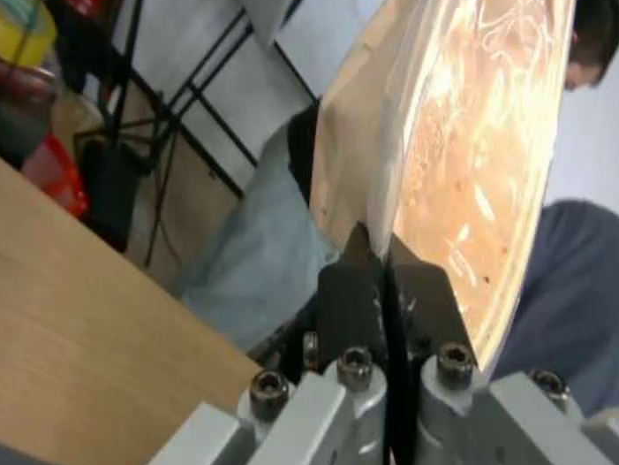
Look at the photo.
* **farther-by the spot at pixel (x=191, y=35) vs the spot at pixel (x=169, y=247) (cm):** 65
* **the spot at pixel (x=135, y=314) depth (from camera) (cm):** 60
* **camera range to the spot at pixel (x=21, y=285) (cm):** 49
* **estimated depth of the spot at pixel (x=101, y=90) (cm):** 201
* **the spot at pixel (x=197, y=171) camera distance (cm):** 279
